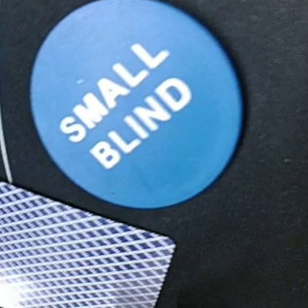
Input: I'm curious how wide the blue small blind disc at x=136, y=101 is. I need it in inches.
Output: 1.9 inches.
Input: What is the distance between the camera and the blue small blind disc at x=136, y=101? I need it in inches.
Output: 2.7 inches.
